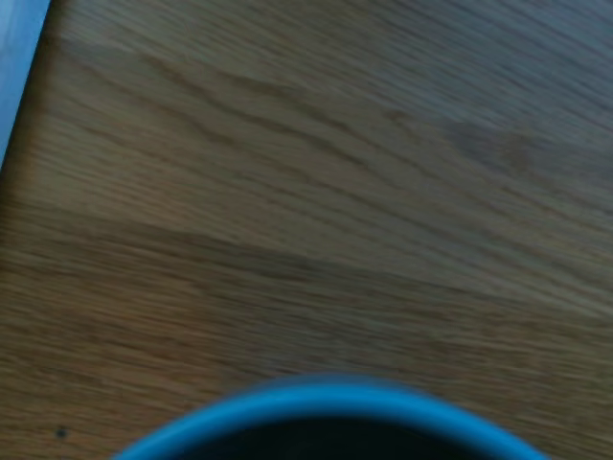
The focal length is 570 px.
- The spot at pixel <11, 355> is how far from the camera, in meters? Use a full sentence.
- Seen from the camera, the spot at pixel <11, 355> lies at a depth of 0.164 meters.
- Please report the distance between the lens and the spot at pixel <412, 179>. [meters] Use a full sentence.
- The camera is separated from the spot at pixel <412, 179> by 0.175 meters.
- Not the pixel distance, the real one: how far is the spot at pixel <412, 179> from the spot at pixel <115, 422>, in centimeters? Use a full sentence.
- The estimated distance from the spot at pixel <115, 422> to the spot at pixel <412, 179> is 11.1 centimeters.
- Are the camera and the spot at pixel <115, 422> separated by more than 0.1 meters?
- yes
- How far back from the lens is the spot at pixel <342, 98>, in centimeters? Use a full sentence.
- The camera sees the spot at pixel <342, 98> at a depth of 17.7 centimeters.
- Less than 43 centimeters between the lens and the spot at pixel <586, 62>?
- yes
